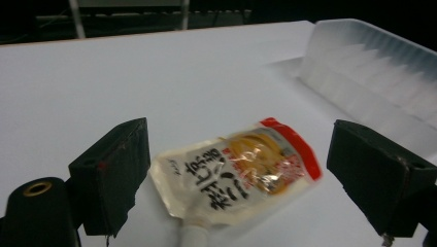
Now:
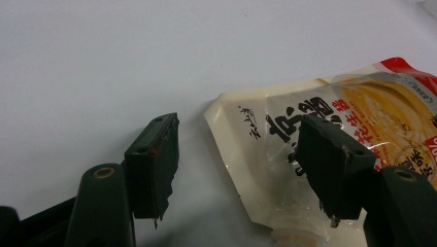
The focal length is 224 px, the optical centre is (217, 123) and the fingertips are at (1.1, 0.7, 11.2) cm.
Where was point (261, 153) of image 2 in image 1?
[180, 183]
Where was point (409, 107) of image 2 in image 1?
[267, 147]
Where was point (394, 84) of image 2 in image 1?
[260, 135]
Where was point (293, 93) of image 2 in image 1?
[200, 146]
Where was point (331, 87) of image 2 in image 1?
[223, 141]
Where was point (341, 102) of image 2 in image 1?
[227, 149]
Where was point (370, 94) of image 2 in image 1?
[244, 142]
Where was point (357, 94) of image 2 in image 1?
[236, 143]
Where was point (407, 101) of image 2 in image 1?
[265, 143]
